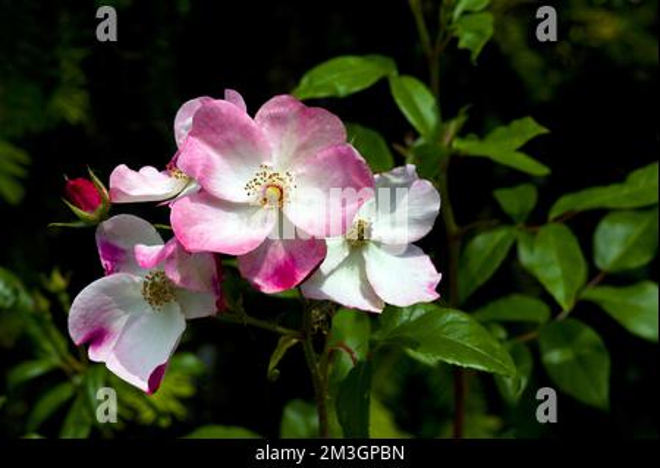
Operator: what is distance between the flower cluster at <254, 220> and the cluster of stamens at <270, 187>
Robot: 1.2cm.
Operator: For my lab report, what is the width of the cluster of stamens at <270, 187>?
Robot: 1.5cm.
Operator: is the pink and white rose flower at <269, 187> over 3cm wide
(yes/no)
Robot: Yes.
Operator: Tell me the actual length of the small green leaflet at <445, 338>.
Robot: 4.3cm.
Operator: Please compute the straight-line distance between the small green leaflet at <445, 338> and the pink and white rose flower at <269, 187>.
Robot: 7.3cm.
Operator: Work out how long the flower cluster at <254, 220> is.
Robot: 11.3cm.
